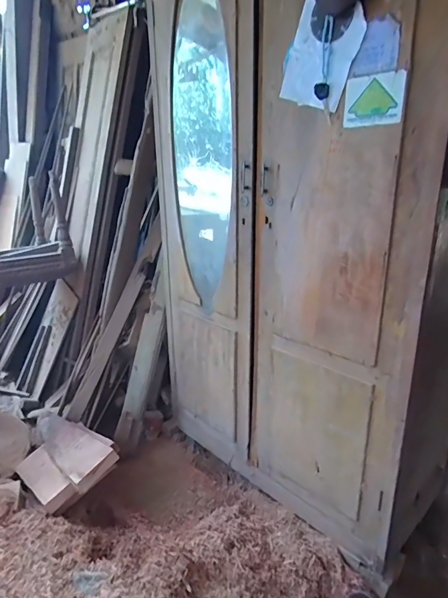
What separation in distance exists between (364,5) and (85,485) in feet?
4.488

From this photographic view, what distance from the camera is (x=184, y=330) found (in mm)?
1530

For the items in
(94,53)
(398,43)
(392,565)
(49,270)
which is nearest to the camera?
(398,43)

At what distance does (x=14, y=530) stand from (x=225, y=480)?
776 millimetres

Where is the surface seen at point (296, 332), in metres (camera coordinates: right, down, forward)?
(0.204, 0.093, 1.104)

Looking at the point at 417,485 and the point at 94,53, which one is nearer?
the point at 417,485

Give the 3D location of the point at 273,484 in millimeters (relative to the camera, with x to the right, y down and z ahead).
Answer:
(168, 634, 1340)

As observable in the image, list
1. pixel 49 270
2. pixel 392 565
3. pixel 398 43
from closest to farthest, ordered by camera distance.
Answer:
pixel 398 43
pixel 392 565
pixel 49 270

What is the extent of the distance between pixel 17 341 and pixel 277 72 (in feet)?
7.136

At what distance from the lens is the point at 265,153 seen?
1078 millimetres

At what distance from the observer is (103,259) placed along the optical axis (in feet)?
6.666

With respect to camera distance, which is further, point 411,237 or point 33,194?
point 33,194

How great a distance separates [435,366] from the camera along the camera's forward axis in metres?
1.198

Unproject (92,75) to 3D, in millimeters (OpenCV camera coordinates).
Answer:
(-778, -1325, 2323)

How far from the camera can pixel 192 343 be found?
151.1 cm

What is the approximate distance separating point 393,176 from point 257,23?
2.033 ft

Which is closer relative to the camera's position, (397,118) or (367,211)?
(397,118)

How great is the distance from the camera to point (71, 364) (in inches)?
81.74

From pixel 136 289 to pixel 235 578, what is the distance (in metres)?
1.158

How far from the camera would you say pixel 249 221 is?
1.152 meters

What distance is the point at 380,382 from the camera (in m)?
0.958

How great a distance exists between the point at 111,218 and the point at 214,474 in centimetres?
130.9

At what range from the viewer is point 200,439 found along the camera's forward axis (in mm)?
1627
